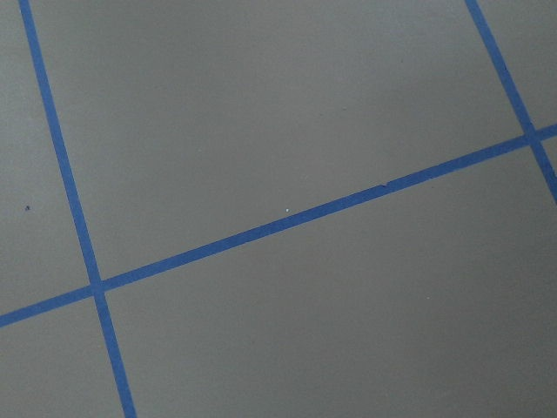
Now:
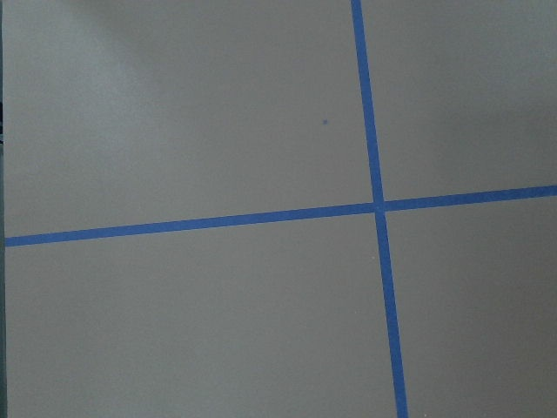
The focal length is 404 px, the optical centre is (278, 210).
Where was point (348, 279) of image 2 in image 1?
[77, 376]
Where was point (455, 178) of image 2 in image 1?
[169, 239]
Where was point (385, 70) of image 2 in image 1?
[81, 139]
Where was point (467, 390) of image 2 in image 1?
out of view
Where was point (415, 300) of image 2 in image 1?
[150, 381]
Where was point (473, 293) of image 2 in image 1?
[207, 360]
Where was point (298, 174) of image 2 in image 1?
[7, 271]
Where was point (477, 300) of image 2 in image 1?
[213, 367]
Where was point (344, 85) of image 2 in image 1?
[41, 165]
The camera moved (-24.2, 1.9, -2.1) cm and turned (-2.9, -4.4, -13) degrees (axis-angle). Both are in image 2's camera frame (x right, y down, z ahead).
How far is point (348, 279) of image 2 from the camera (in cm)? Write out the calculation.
In image 1: (77, 376)
Lens distortion: small
With the camera's turn undone = (77, 376) rotated by (2.9, 4.4, 13) degrees = (89, 304)
Shift in x = 89 − 348 = -259 px
Pixels from centre = 89 − 278 = -189 px
Depth = (focal length × move right − pixels from centre × move ahead) / shift = (404 × (-24.2) − (-189) × (-2.1)) / (-259) = (-9776.8 − 396.9) / (-259) = -10173.7 / (-259) = 39.3 cm
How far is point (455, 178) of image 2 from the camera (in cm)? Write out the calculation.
In image 1: (169, 239)
Lens distortion: small
With the camera's turn undone = (169, 239) rotated by (2.9, 4.4, 13) degrees = (200, 197)
Shift in x = 200 − 455 = -255 px
Pixels from centre = 200 − 278 = -78 px
Depth = (focal length × move right − pixels from centre × move ahead) / shift = (404 × (-24.2) − (-78) × (-2.1)) / (-255) = (-9776.8 − 163.8) / (-255) = -9940.6 / (-255) = 39.0 cm
